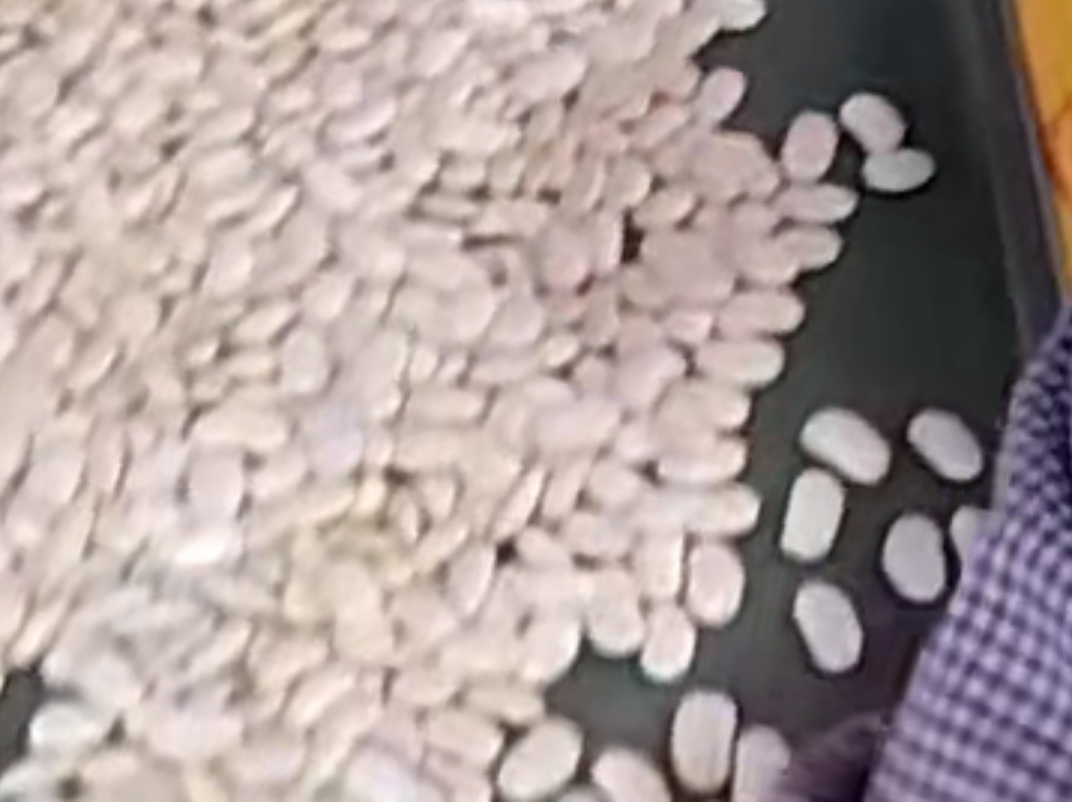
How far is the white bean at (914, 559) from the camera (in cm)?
49.3
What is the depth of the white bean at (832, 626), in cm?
48.5
